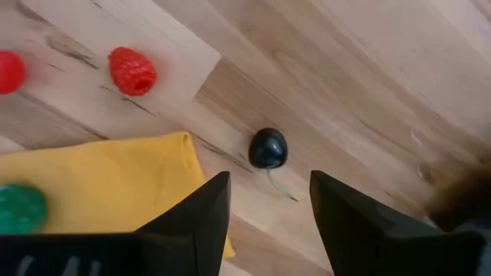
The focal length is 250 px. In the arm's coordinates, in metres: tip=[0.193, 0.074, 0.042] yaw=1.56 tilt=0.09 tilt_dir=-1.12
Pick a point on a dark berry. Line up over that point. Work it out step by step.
Dark berry: at (268, 148)
Going straight down, the gripper lands at: (273, 142)
Error right in the image ≈ -0.003 m
Error up in the image ≈ -0.003 m
Image right, in the arm's axes = (cos(yaw), sin(yaw)) = (cos(1.56), sin(1.56)) = (0.011, 1.000)
Image up, in the arm's axes = (-sin(yaw), cos(yaw)) = (-1.000, 0.011)
Move = error right · image right + error up · image up = -0.003 · (0.011, 1.000) + (-0.003) · (-1.000, 0.011) = (0.003, -0.003) m
New position = tip + move = (0.193, 0.074) + (0.003, -0.003) = (0.196, 0.071) m
Distance to move = √(0.003² + (-0.003)²) = 0.004 m
Lined up to begin with (within 0.02 m)? 0.004 < 0.02, so yes
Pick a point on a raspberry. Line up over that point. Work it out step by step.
Raspberry: at (132, 70)
Going straight down, the gripper lands at: (273, 142)
Error right in the image ≈ -0.074 m
Error up in the image ≈ 0.043 m
Image right, in the arm's axes = (cos(yaw), sin(yaw)) = (cos(1.56), sin(1.56)) = (0.011, 1.000)
Image up, in the arm's axes = (-sin(yaw), cos(yaw)) = (-1.000, 0.011)
Move = error right · image right + error up · image up = -0.074 · (0.011, 1.000) + 0.043 · (-1.000, 0.011) = (-0.044, -0.074) m
New position = tip + move = (0.193, 0.074) + (-0.044, -0.074) = (0.149, 0.000) m
Distance to move = √((-0.044)² + (-0.074)²) = 0.086 m
Lined up to begin with (within 0.02 m)? 0.086 ≥ 0.02, so no
